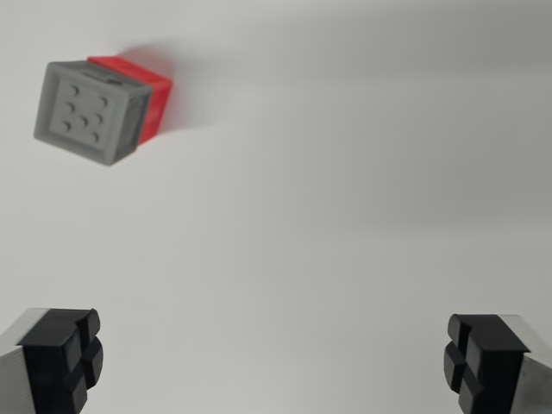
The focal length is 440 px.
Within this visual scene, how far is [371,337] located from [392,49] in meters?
0.289

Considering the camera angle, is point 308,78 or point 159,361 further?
point 159,361

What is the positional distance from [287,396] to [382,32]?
39.0cm

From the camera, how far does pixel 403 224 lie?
0.425 meters

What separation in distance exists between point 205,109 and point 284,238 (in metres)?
0.144

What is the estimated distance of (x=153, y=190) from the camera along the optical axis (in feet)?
1.383

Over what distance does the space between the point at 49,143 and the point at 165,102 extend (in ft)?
0.376

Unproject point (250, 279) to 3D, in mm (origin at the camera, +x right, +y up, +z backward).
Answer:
(-34, -73, -449)

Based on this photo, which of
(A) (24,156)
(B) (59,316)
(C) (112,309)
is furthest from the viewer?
(C) (112,309)

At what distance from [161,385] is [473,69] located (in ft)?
1.491

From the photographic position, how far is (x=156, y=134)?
0.402 metres

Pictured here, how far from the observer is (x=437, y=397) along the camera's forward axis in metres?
0.490

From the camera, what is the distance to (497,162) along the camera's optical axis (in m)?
0.403

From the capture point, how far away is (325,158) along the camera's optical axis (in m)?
0.406

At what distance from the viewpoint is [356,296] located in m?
0.451

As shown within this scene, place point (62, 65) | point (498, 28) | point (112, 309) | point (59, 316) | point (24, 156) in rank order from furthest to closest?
1. point (112, 309)
2. point (24, 156)
3. point (498, 28)
4. point (62, 65)
5. point (59, 316)

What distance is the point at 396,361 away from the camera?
0.476 metres

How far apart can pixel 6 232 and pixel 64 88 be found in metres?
0.225

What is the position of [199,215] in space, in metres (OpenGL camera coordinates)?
(-0.082, -0.007, -0.428)

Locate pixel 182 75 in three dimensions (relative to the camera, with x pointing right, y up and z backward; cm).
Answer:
(-8.9, 11.7, -38.6)

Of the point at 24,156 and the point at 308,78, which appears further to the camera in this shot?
the point at 24,156

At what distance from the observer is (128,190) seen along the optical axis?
423mm

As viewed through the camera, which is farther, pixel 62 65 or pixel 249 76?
pixel 249 76
